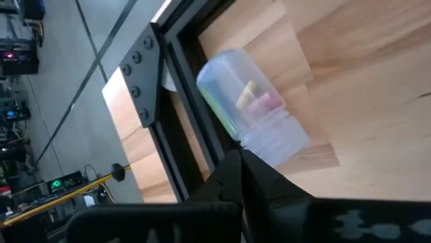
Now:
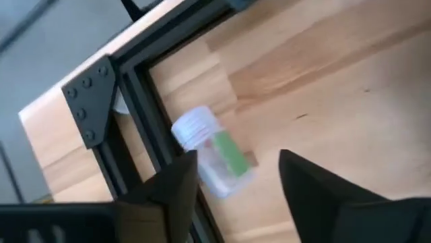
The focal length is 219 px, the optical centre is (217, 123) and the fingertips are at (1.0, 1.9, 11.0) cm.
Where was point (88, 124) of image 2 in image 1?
[141, 102]
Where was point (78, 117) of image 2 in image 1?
[133, 95]
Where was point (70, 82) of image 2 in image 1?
[124, 59]
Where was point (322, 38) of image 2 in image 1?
out of view
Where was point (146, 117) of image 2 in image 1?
[193, 96]
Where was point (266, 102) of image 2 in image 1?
[357, 70]
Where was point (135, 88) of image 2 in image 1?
[179, 61]
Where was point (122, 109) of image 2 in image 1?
[170, 85]
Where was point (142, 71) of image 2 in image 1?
[190, 40]
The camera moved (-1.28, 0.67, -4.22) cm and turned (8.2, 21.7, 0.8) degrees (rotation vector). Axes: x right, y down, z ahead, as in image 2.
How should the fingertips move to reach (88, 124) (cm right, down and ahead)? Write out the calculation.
In image 1: (141, 102)
Lens distortion: small
Without the rotation = (141, 102) rotated by (-8.2, -21.7, -0.8) degrees = (28, 135)
Shift in x = 28 − 88 = -60 px
Pixels from centre = 28 − 217 = -189 px
Depth = (focal length × move right − pixels from centre × move ahead) ÷ shift = (219 × (-1.28) − (-189) × (-4.22)) ÷ (-60) = (-280.32 − 797.58) ÷ (-60) = -1077.9 ÷ (-60) = 18.0 cm
Right of the camera = (x − centre x) × depth ÷ focal length = (88 − 217) × 18.0 ÷ 219 = -10.6 cm
Down from the camera = (y − centre y) × depth ÷ focal length = (124 − 123) × 18.0 ÷ 219 = 0.1 cm
From the fingertips = (right, down, depth) − fingertips = (-10.6, 0.1, 18.0) − (1.0, 1.9, 11.0) = (-11.6, -1.8, 7.0) cm
Between the fingers? no
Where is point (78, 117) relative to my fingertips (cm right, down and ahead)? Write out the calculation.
In image 1: (133, 95)
Lens distortion: small
Without the rotation = (133, 95) rotated by (-8.2, -21.7, -0.8) degrees = (16, 126)
Shift in x = 16 − 78 = -62 px
Pixels from centre = 16 − 217 = -201 px
Depth = (focal length × move right − pixels from centre × move ahead) ÷ shift = (219 × (-1.28) − (-201) × (-4.22)) ÷ (-62) = (-280.32 − 848.22) ÷ (-62) = -1128.54 ÷ (-62) = 18.2 cm
Right of the camera = (x − centre x) × depth ÷ focal length = (78 − 217) × 18.2 ÷ 219 = -11.6 cm
Down from the camera = (y − centre y) × depth ÷ focal length = (117 − 123) × 18.2 ÷ 219 = -0.5 cm
From the fingertips = (right, down, depth) − fingertips = (-11.6, -0.5, 18.2) − (1.0, 1.9, 11.0) = (-12.6, -2.4, 7.2) cm
Between the fingers? no
